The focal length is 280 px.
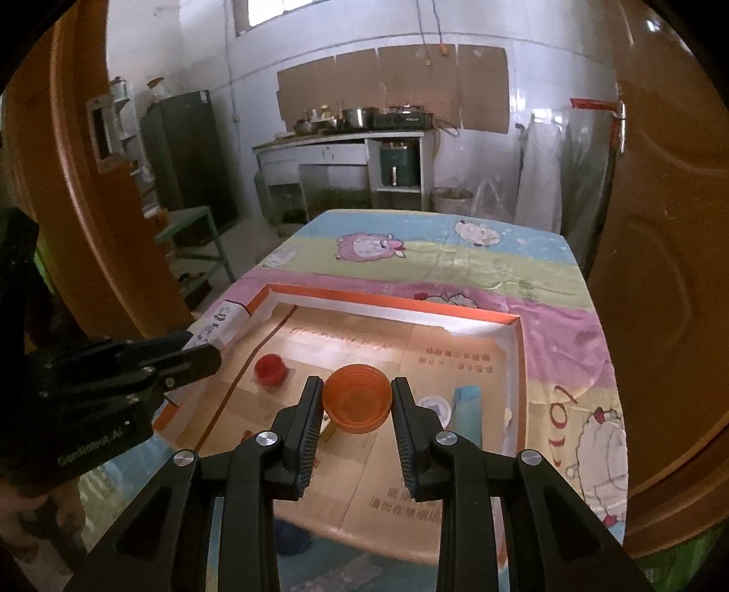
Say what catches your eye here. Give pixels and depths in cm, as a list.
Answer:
- box [219,324]: 16.2 cm
- red cap [270,370]: 25.1 cm
- blue cap [287,538]: 14.2 cm
- light blue stick [467,412]: 19.9 cm
- tray [392,300]: 29.4 cm
- orange cap [356,404]: 11.6 cm

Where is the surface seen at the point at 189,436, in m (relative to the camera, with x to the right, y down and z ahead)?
(-0.164, 0.121, 0.217)

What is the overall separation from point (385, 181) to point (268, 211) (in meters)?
1.038

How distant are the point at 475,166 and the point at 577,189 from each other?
77.7 centimetres

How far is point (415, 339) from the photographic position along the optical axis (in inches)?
11.14

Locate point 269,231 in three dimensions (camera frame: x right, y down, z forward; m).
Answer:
(-0.769, -0.688, 2.265)

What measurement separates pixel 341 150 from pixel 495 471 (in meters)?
1.747

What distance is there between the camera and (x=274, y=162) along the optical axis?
1.722 meters

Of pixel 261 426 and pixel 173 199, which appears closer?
pixel 261 426

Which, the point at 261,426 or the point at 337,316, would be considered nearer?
the point at 261,426

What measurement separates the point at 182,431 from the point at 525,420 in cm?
30.4

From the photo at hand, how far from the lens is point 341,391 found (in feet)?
0.392

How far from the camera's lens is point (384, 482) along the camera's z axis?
0.179 metres

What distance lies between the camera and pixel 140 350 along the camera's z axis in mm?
131

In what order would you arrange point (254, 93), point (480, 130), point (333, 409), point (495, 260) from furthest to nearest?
1. point (254, 93)
2. point (480, 130)
3. point (495, 260)
4. point (333, 409)

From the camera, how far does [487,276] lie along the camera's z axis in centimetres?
36.3

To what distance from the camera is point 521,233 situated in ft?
1.511

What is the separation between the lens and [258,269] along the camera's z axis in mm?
443
